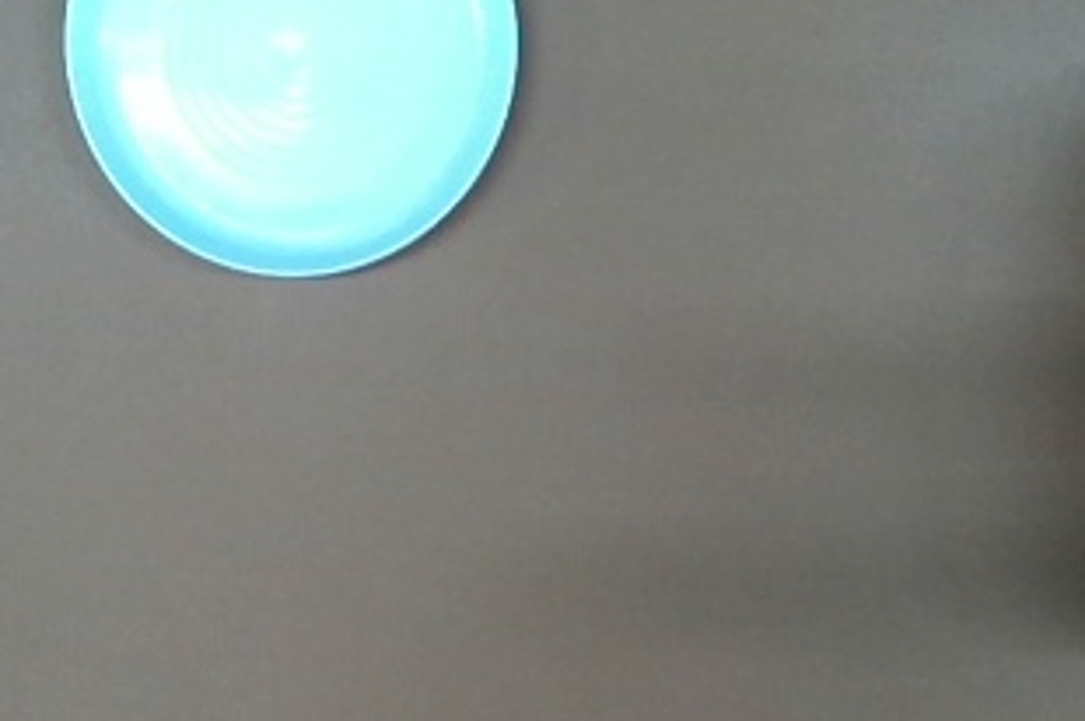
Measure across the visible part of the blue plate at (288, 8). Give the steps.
Physical span: about 18.5 cm
Edges: (68, 42), (516, 42)
Span in the image = 516 - 68 = 448 px
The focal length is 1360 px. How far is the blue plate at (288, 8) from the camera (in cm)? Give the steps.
Depth = focal length * physical span / span in the image = 1360 * 18.5 / 448 = 56.2 cm
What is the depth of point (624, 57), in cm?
57.0
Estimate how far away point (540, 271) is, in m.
0.59
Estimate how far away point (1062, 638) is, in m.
0.61
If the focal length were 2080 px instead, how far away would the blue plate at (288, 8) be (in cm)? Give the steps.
Depth = focal length * physical span / span in the image = 2080 * 18.5 / 448 = 85.9 cm
